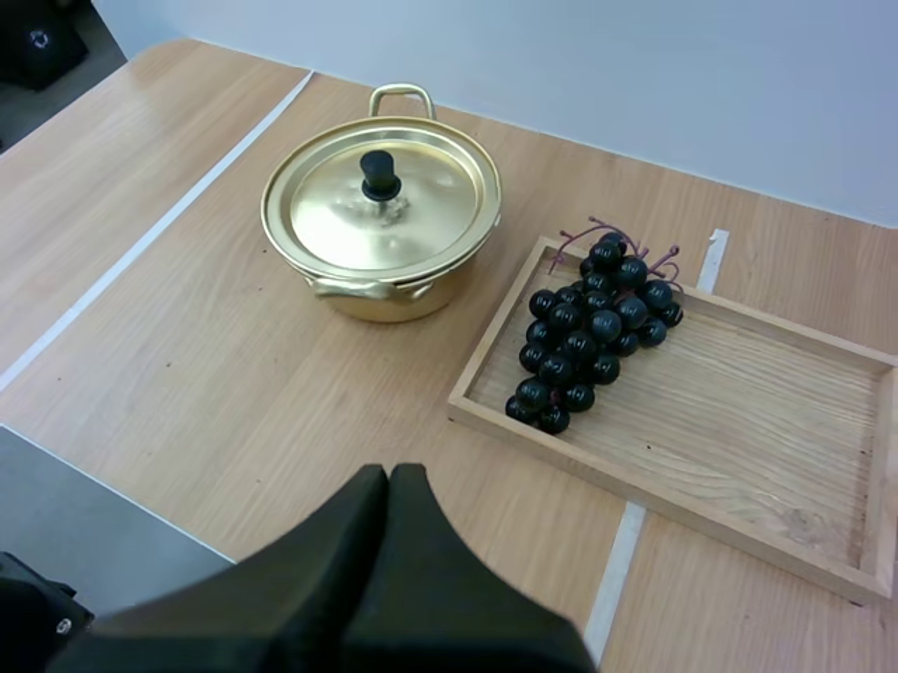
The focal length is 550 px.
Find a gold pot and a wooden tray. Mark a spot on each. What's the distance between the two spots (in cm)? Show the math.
Gold pot: pixel (382, 209), depth ~ 37.7 cm
Wooden tray: pixel (749, 428), depth ~ 35.2 cm
Difference in the image plane ~ 28.3 cm
Depth difference = 37.7 - 35.2 = 2.5 cm
Straight-line distance = sqrt(difference in the image plane**2 + depth difference**2) = sqrt(28.3**2 + 2.5**2) = 28.4 cm
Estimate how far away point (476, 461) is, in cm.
35.7
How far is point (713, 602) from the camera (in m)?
0.307
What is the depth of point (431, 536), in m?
0.084
